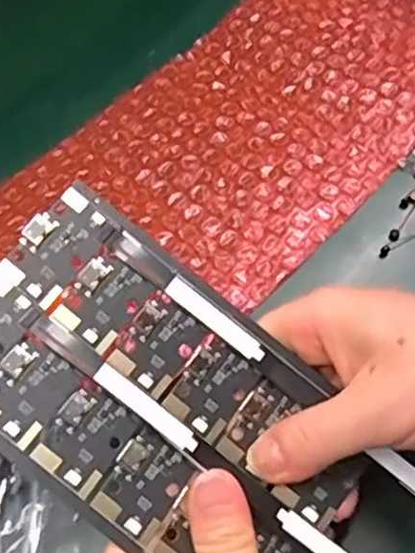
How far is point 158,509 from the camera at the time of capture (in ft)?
0.64

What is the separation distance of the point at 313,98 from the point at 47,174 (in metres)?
0.15

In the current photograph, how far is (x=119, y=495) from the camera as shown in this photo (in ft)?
0.63

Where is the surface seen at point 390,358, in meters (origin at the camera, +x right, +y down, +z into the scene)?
(0.054, 0.024, 0.192)

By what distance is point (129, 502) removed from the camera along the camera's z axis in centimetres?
19.3

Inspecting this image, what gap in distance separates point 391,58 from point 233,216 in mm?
133

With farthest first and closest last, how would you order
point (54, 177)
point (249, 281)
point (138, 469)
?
point (54, 177)
point (249, 281)
point (138, 469)

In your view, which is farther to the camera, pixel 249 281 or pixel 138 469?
pixel 249 281

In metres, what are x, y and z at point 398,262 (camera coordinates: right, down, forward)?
(0.088, -0.006, 0.296)

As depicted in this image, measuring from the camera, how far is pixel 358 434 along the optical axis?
191 mm

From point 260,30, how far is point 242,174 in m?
0.11

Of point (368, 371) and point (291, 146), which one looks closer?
point (368, 371)

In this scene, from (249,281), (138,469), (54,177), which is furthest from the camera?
(54,177)

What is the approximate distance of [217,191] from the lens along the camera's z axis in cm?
31.5

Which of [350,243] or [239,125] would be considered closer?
[350,243]

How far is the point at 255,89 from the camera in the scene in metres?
0.35

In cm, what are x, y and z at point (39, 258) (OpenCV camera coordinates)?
(-5.3, -0.6, 20.5)

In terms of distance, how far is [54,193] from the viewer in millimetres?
321

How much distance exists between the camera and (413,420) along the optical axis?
189 mm

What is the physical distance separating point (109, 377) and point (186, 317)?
31mm

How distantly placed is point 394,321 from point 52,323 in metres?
0.10

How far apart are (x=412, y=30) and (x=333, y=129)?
89 millimetres

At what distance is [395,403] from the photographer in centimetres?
18.9
